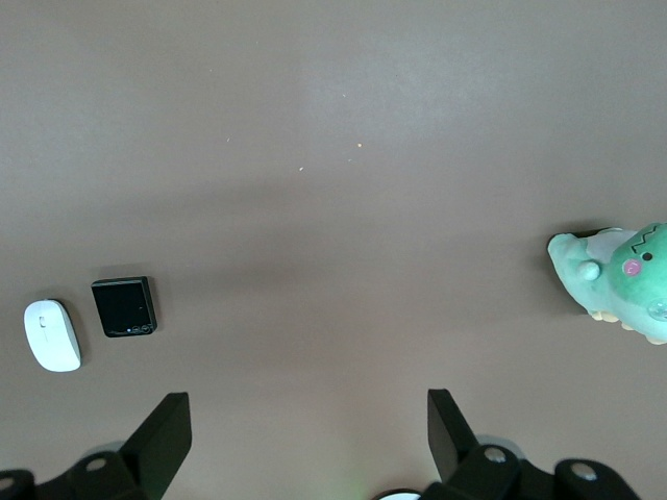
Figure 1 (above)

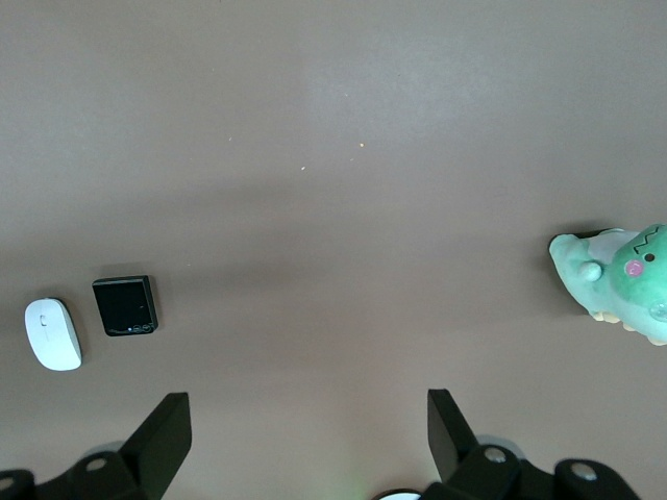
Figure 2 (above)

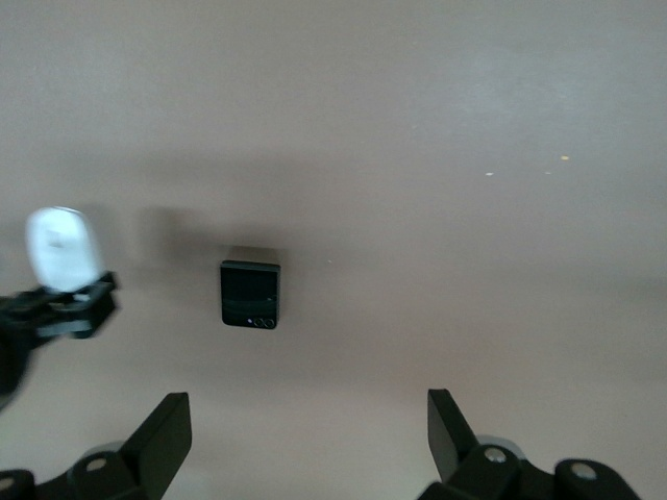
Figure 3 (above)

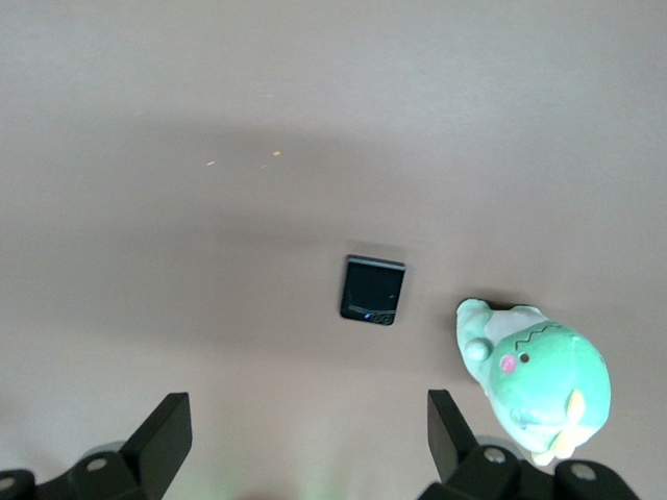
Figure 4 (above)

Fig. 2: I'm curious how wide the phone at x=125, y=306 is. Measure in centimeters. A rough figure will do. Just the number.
8
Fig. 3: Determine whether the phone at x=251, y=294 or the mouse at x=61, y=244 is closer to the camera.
mouse
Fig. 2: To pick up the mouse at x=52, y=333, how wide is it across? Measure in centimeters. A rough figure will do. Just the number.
6
